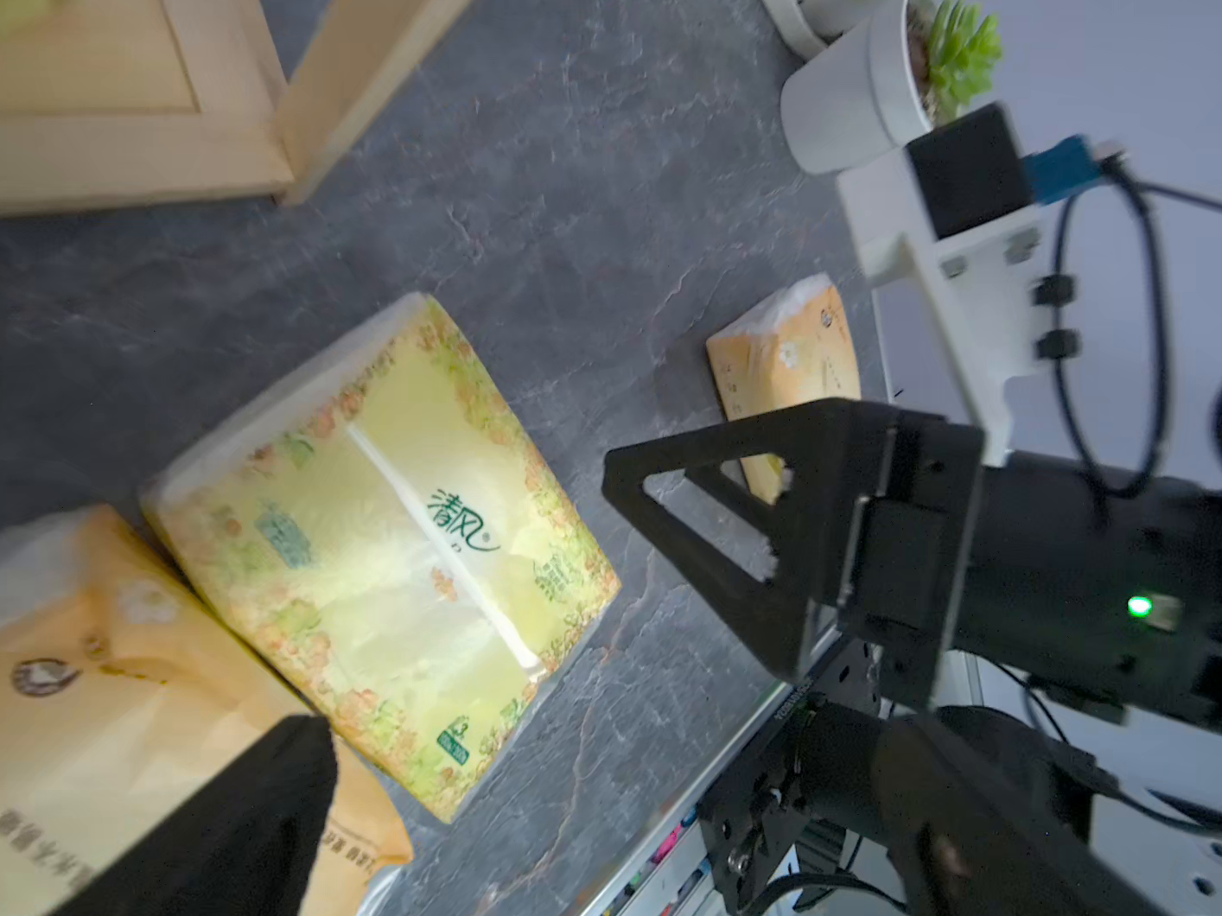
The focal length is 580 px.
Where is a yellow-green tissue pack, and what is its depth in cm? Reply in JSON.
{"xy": [372, 525], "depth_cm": 16.6}
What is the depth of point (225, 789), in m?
0.078
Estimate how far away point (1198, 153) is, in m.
0.386
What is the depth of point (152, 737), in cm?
12.9
